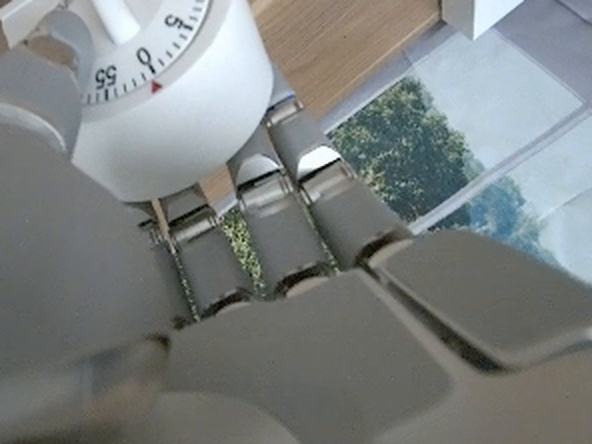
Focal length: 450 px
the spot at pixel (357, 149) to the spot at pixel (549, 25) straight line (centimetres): 21.1
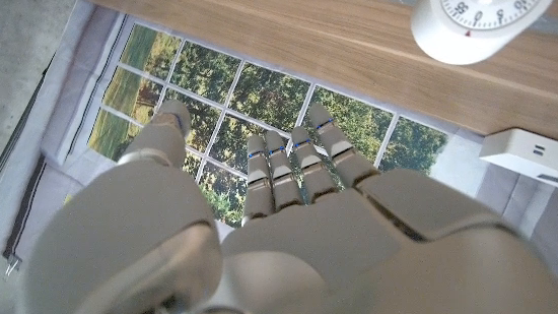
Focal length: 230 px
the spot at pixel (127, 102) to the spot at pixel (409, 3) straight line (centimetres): 72.0
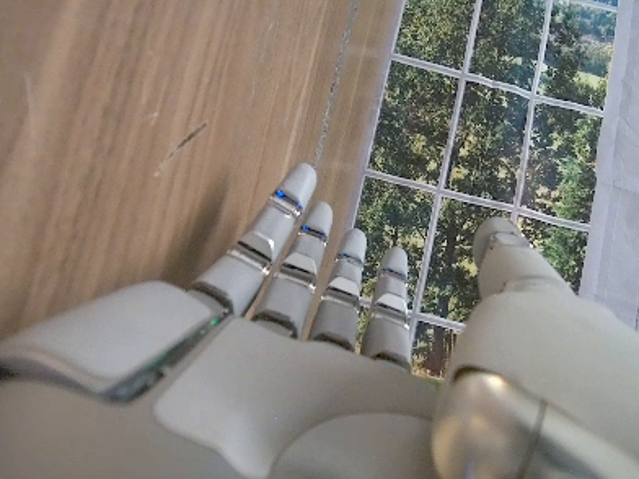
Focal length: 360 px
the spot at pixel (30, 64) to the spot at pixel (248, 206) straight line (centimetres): 13.7
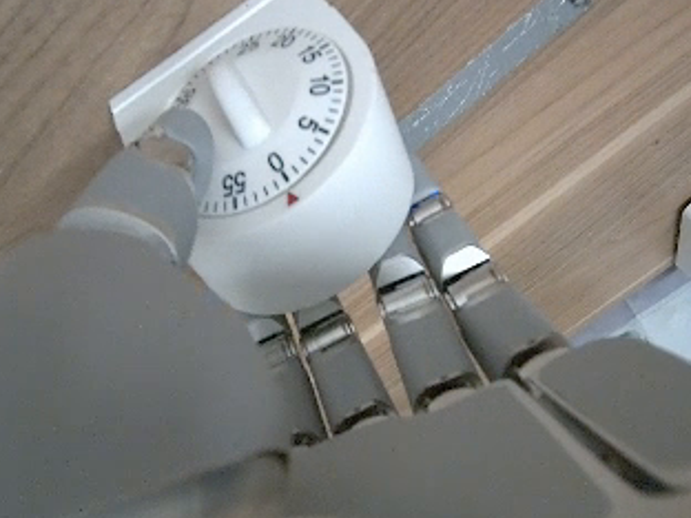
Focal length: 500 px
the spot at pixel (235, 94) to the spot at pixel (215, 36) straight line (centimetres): 5.3
